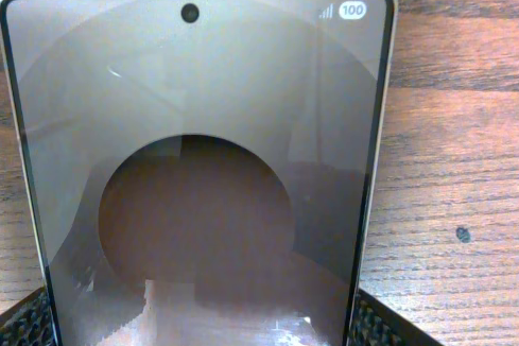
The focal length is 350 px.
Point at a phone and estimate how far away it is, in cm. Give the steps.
Location: (200, 100)
Edge pixels: (27, 185), (372, 185)
Apparent size = 372 - 27 = 345 px
Real size: about 7.6 cm
Depth = focal length * real size / apparent size = 350 * 7.6 / 345 = 7.7 cm
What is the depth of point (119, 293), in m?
0.085
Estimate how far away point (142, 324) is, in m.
0.088
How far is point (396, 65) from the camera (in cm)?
7.6
